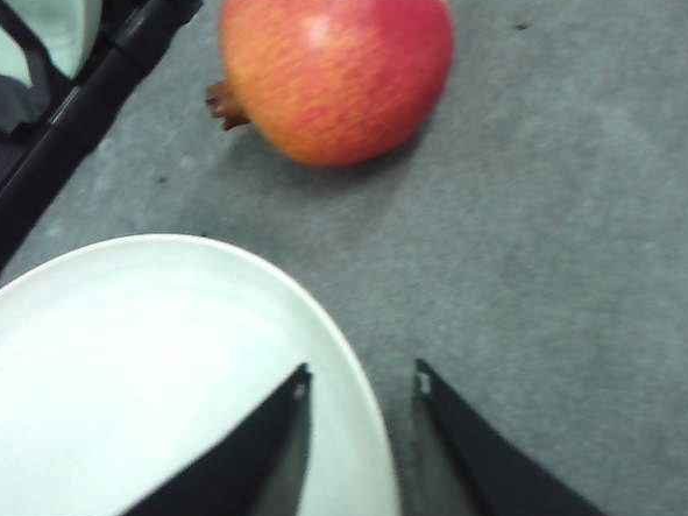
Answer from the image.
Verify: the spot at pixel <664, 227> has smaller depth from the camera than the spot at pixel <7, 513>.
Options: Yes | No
Yes
